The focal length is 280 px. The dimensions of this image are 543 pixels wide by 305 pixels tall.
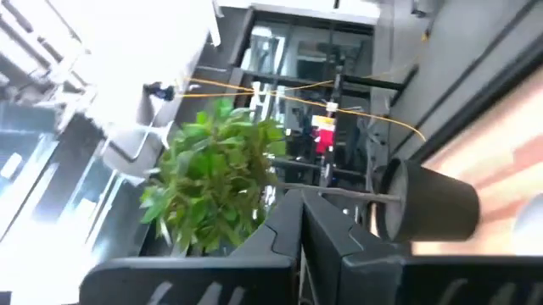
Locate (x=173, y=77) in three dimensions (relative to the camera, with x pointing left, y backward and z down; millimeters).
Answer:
(1595, -4247, -1173)

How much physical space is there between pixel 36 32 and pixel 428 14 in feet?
13.45

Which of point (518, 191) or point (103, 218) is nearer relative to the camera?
point (518, 191)

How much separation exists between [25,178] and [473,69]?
13.199ft

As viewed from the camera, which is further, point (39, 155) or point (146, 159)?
point (146, 159)

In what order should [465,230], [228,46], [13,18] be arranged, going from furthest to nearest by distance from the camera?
1. [228,46]
2. [13,18]
3. [465,230]

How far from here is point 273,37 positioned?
5.05 m

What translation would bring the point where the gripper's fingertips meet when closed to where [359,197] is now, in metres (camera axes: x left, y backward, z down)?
(-0.113, -0.300, 0.048)

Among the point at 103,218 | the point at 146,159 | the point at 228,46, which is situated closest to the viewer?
the point at 103,218

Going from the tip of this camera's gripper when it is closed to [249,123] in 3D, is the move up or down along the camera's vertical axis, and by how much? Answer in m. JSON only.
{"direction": "up", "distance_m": 0.060}

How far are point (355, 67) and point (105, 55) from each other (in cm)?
397.7

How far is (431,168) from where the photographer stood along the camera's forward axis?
19.82 inches

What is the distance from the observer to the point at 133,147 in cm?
363.8

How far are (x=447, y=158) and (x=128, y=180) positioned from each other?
12.647 ft

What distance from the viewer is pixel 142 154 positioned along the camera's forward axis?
12.406 feet

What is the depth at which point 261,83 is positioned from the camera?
475.8 centimetres

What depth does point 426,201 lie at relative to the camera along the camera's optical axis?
1.126 feet

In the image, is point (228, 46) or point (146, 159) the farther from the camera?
point (228, 46)

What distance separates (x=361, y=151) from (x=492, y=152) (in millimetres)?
4223

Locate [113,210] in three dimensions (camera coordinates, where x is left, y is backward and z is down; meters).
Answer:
(2.028, -3.389, 0.717)

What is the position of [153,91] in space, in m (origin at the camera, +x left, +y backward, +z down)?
(1.753, -3.892, -0.883)

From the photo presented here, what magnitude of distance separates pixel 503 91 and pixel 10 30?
3.44 m

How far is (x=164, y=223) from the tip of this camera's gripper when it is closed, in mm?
273

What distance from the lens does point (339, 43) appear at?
5.14 m

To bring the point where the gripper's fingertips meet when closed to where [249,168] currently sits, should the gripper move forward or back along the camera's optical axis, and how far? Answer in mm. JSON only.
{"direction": "forward", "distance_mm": 278}

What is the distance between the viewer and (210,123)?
0.38 meters

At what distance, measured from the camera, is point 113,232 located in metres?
3.40
